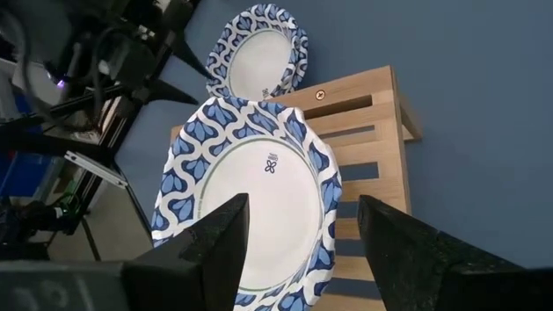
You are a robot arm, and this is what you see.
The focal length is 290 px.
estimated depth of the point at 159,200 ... 22.7 cm
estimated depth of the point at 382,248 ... 8.6 cm
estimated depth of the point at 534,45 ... 29.8 cm
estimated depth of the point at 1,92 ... 223.3 cm
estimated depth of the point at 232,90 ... 50.2 cm
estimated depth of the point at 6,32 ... 28.0 cm
